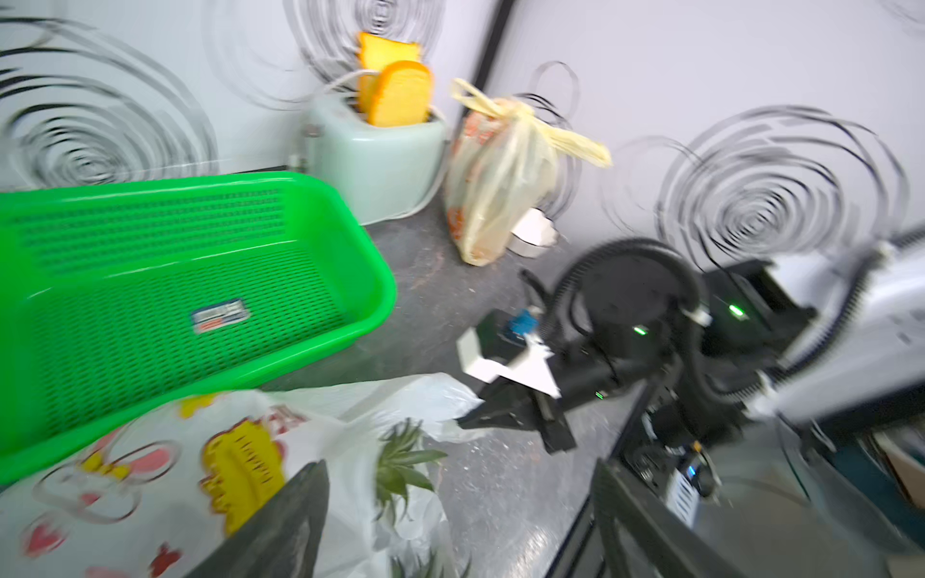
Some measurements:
> Work out how far the plastic bag at (133, 510) is from the camera's viewpoint.
A) 32 cm B) 19 cm
B
> For the plastic bag at (133, 510), what's the left/right correction for the gripper?
A) left: 19 cm B) right: 19 cm
A
> In the wrist image, what vertical offset does the plastic bag at (133, 510) have from the end effector's pointing axis?
A) down: 10 cm B) up: 10 cm
A
